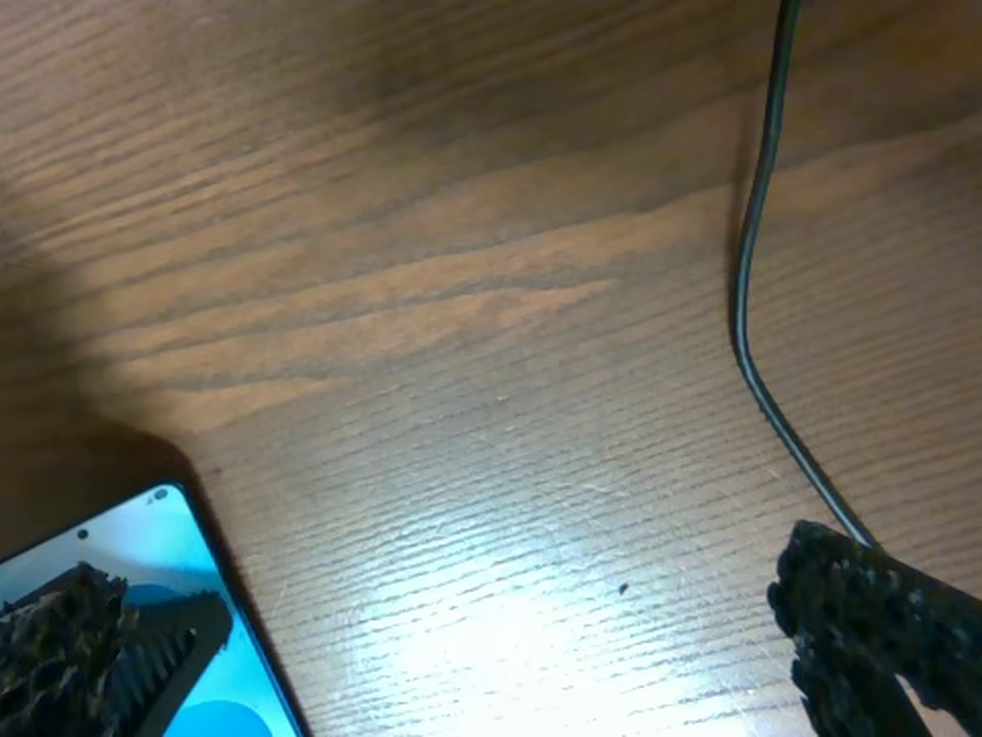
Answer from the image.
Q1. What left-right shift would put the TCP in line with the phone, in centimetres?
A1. left: 9.7

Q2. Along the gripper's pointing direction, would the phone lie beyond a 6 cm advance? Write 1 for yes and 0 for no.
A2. 1

